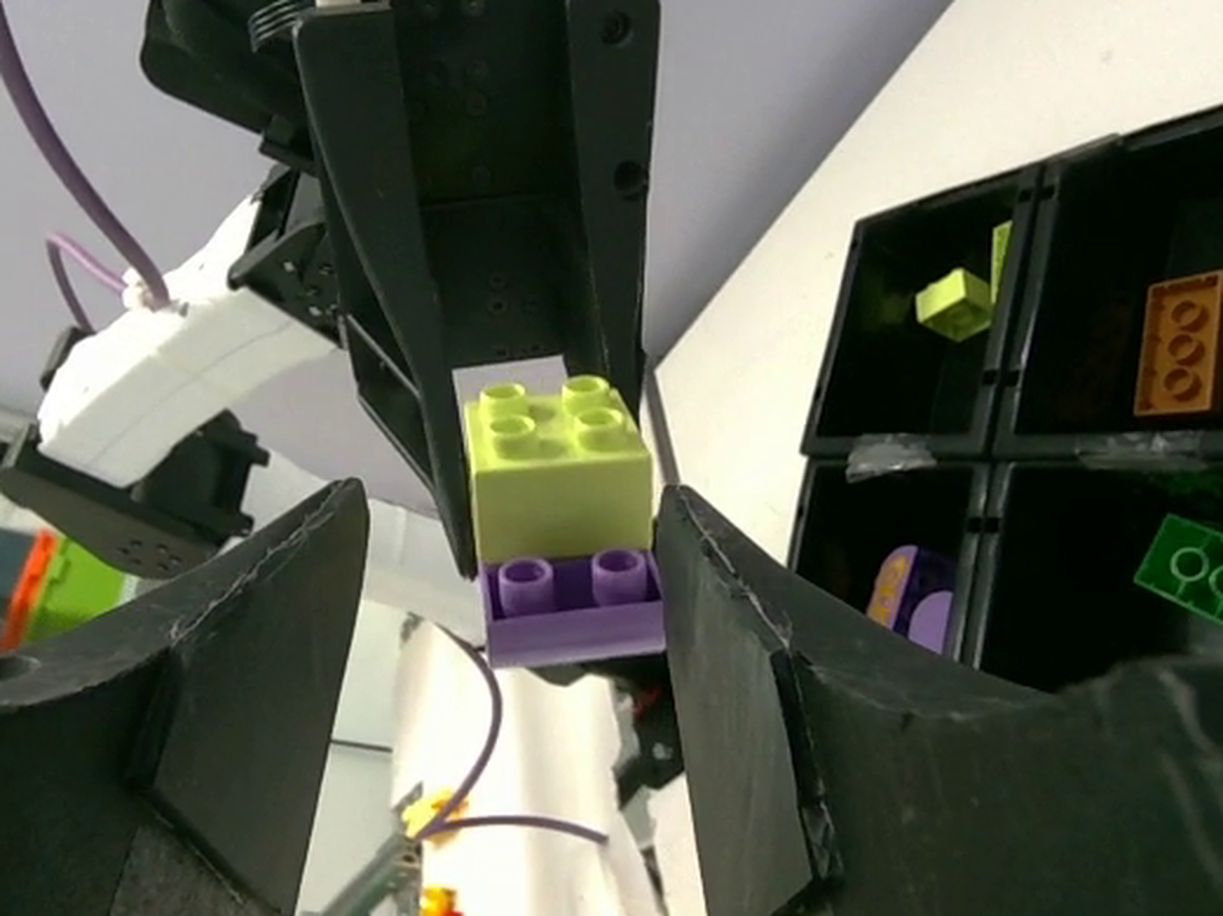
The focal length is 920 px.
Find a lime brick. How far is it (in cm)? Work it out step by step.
Pixel: (558, 462)
Opposite edges: (472, 477), (649, 460)
Span in pixels = sqrt((649 - 472)^2 + (477 - 460)^2) = 178 px
True span ≈ 3.1 cm
Depth = focal length * true span / span in pixels = 920 * 3.1 / 178 = 16.0 cm
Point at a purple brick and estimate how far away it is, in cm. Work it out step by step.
Pixel: (558, 610)
Opposite edges: (567, 560), (577, 661)
Span in pixels = sqrt((577 - 567)^2 + (661 - 560)^2) = 101 px
True span ≈ 1.8 cm
Depth = focal length * true span / span in pixels = 920 * 1.8 / 101 = 16.4 cm
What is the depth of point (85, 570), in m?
2.354
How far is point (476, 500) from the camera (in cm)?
16.0
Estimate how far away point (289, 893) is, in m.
0.108
